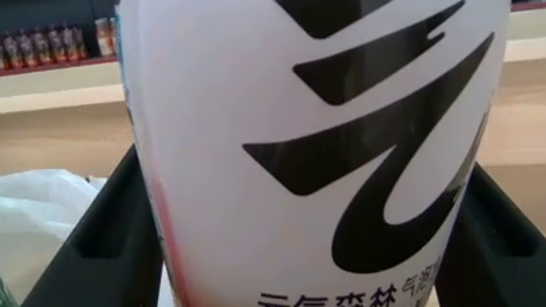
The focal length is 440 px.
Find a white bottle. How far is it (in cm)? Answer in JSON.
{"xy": [312, 54], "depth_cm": 5.5}
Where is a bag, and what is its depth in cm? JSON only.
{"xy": [31, 203], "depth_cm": 42.5}
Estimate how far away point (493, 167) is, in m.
0.526
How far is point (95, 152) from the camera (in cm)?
64.6
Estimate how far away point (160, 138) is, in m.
0.065
